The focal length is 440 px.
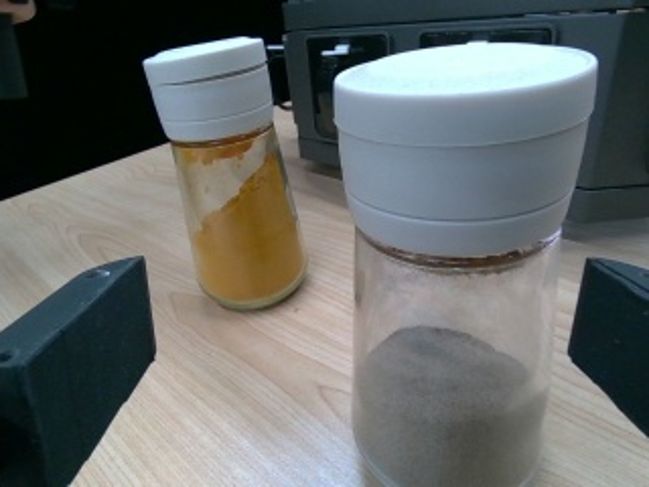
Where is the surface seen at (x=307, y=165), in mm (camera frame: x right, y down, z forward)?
(-17, -79, 444)

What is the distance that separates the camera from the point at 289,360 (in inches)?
7.87

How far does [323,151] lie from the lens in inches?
14.41

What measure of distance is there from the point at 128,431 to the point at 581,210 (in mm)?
250

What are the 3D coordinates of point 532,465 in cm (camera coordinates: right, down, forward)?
(6.2, 6.6, 13.0)

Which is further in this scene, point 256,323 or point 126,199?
point 126,199

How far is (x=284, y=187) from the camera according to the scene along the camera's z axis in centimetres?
21.6

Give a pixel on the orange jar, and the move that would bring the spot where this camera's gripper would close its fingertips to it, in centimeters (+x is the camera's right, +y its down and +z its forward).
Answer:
(234,183), offset (-4.8, -3.3, 8.1)

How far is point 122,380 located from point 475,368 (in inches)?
2.97

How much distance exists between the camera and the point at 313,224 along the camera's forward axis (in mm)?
323

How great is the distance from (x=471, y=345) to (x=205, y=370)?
0.449ft

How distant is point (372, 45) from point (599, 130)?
15.0 cm

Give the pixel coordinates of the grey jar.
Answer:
(453, 305)

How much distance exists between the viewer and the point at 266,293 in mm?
227

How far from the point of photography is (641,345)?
0.246ft

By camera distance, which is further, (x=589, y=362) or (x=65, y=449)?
(x=589, y=362)

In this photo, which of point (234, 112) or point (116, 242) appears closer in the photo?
point (234, 112)

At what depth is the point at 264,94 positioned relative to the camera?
185 mm

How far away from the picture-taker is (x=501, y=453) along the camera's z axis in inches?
4.52
